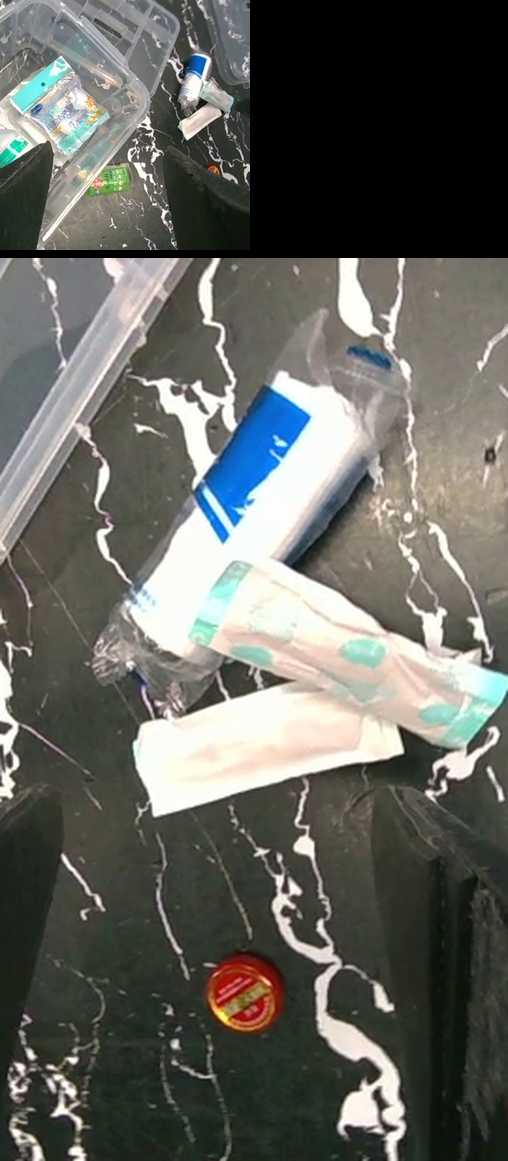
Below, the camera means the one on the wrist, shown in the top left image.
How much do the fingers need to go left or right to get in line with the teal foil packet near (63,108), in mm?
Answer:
54 mm to the left
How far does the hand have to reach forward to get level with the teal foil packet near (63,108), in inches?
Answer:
5.3 in
